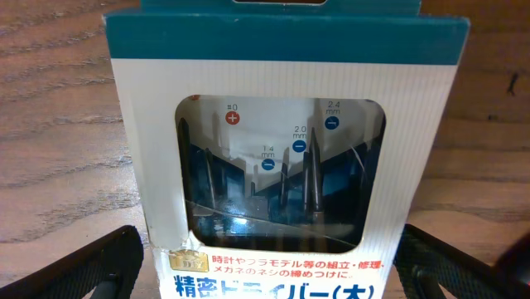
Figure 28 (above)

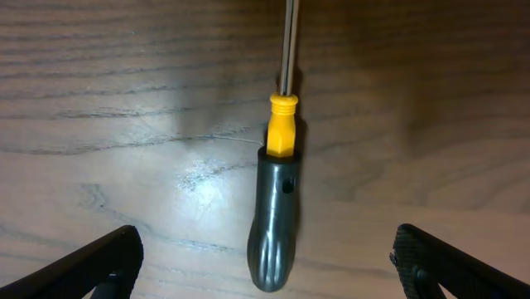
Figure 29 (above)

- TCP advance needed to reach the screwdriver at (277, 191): 2.0 centimetres
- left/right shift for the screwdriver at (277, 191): 0.6 centimetres right
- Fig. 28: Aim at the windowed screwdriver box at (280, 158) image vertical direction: up
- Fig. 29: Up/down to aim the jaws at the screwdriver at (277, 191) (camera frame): up
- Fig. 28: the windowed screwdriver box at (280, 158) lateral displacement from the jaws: 0.6 centimetres right
